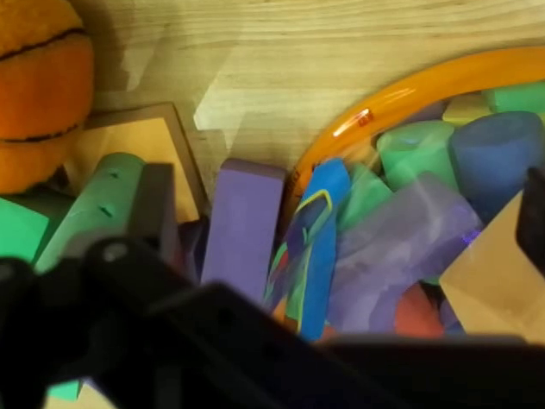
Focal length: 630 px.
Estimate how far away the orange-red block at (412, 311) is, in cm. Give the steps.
True size ≈ 1.9 cm
Endpoints: (395, 311), (438, 311)
Size in pixels = 438 − 395 = 43 px
Depth = focal length × true size / size in pixels = 630 × 1.9 / 43 = 27.8 cm
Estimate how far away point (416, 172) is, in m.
0.305
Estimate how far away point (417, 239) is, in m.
0.269
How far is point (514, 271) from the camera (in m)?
0.240
